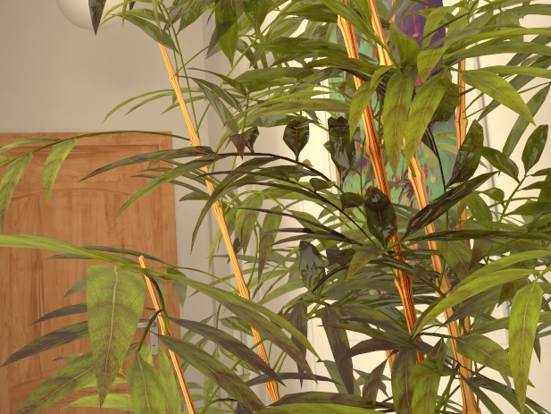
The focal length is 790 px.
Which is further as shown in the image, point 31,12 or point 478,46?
point 31,12

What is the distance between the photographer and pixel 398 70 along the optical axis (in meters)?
0.49

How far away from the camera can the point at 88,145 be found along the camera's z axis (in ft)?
12.3

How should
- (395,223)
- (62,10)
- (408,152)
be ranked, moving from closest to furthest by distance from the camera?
(408,152)
(395,223)
(62,10)

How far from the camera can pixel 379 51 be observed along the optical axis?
593mm

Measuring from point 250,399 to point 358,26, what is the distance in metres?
0.23

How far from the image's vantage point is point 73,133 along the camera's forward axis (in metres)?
3.75

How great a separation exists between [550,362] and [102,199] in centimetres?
292

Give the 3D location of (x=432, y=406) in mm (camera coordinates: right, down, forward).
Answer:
(86, 109, 445)

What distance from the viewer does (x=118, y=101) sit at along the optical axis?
12.6 feet

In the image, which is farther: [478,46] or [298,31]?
[298,31]

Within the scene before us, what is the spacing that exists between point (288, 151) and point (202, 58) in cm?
155

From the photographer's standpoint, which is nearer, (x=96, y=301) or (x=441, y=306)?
(x=96, y=301)

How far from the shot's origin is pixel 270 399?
2952 mm

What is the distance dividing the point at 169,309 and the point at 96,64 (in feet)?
4.08

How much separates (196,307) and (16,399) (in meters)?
0.90

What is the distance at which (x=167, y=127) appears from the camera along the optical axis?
3878 millimetres

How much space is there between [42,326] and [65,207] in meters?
0.56

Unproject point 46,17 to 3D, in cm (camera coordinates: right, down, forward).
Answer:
(-112, -93, 382)

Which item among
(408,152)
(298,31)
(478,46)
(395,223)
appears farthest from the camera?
(298,31)

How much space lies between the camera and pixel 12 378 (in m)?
3.56

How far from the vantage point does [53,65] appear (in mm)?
3790

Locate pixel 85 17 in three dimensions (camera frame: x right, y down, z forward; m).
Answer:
(-0.65, -0.65, 2.67)
